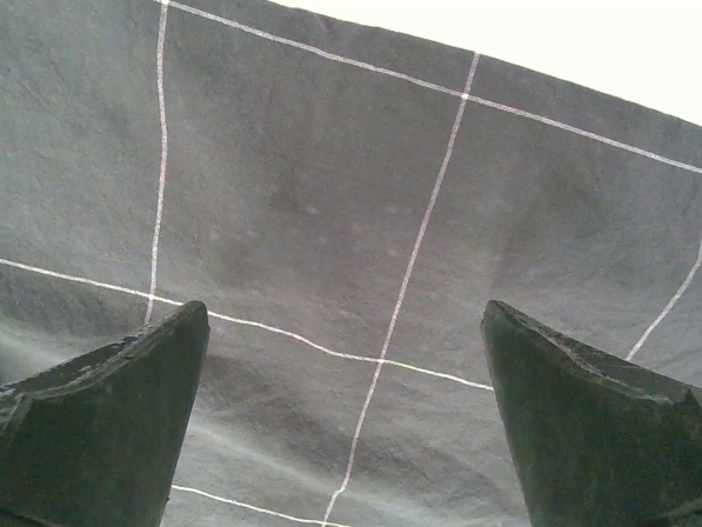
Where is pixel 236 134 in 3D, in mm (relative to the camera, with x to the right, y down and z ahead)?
(-36, -40, 143)

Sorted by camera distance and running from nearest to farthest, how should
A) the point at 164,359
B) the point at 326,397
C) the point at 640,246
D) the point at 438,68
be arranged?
1. the point at 164,359
2. the point at 438,68
3. the point at 640,246
4. the point at 326,397

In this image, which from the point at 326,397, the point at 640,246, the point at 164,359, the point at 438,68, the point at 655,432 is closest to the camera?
the point at 655,432

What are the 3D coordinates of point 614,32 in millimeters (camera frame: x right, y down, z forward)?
(76, -67, 131)

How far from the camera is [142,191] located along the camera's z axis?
0.150 meters

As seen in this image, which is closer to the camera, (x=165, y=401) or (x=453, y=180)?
(x=165, y=401)

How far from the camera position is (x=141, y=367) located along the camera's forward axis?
101 millimetres

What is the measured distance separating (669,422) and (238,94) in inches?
5.14

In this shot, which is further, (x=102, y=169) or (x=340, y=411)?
(x=340, y=411)

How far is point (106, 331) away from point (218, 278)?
50 millimetres

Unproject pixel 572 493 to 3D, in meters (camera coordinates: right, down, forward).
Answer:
(0.044, 0.046, 0.092)

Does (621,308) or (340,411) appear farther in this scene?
(340,411)

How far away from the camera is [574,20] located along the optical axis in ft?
0.426

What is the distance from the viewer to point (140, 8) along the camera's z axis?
5.08 inches

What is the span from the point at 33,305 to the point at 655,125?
221 mm

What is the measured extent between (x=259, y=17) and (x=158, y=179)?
60 mm

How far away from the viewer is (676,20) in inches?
5.11

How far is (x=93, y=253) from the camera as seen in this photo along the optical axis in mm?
160

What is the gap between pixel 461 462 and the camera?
0.196 meters

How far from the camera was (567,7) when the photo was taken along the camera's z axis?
0.129 m

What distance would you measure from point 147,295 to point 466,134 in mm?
124

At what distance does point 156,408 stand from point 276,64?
0.100m

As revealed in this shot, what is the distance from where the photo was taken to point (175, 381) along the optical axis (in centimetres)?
12.0
